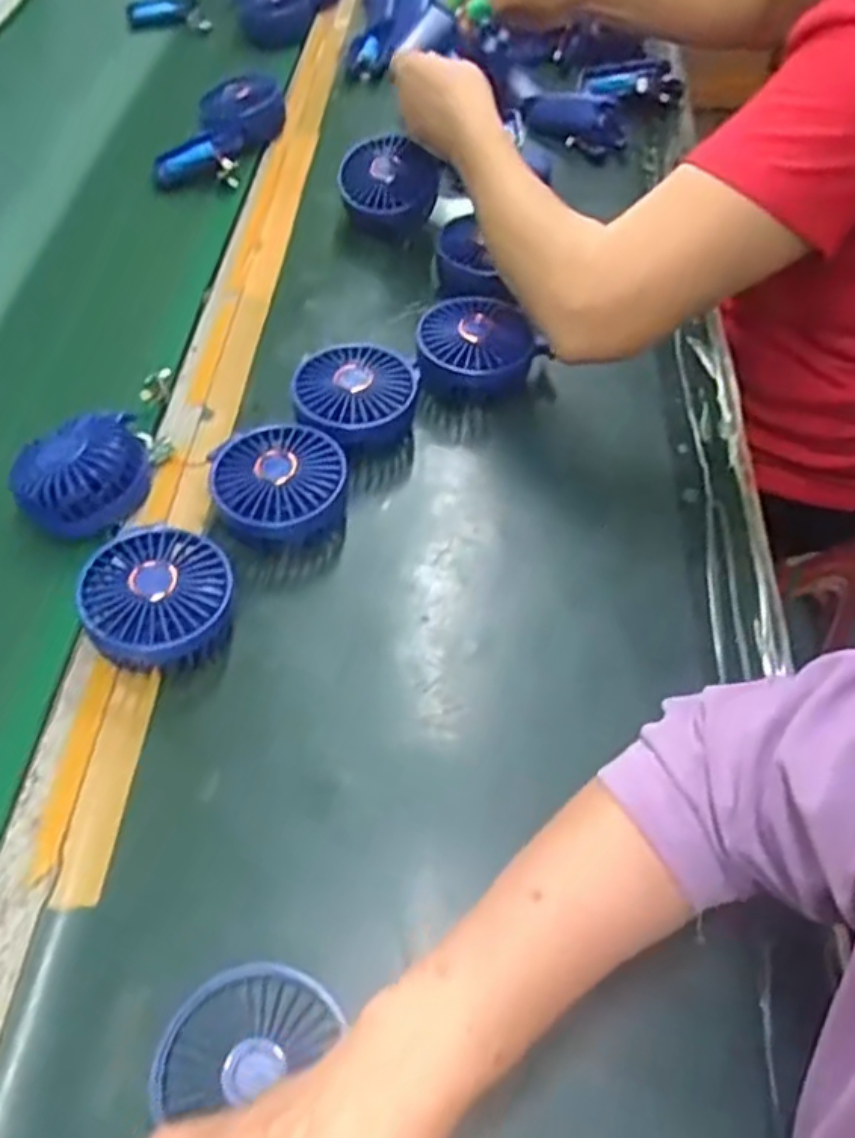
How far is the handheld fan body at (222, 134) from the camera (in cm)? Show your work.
Endpoints: (262, 74), (168, 191)
Real size ~ 15.1 cm
Apparent size = sqrt((262 - 168)**2 + (191 - 74)**2) = 150 px
Focal length ~ 870 px
Distance from the camera = focal length * real size / apparent size = 870 * 15.1 / 150 = 87.6 cm
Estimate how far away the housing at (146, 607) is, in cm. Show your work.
Endpoints: (76, 598), (233, 598)
Real size ~ 9.5 cm
Apparent size = 233 - 76 = 157 px
Distance from the camera = focal length * real size / apparent size = 870 * 9.5 / 157 = 52.6 cm
